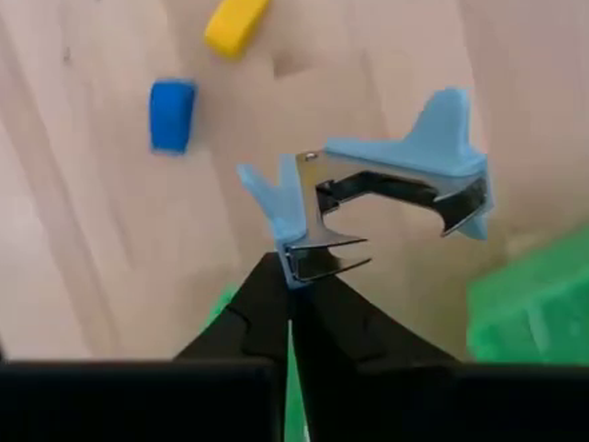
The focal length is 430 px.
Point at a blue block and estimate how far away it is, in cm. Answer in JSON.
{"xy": [174, 114], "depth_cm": 21.6}
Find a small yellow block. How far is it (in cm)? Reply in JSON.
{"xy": [235, 15], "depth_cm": 20.1}
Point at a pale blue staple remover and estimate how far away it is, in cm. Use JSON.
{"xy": [386, 180], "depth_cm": 9.1}
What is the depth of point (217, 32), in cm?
20.2
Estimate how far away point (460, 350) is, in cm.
24.4
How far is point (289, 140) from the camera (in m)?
0.232
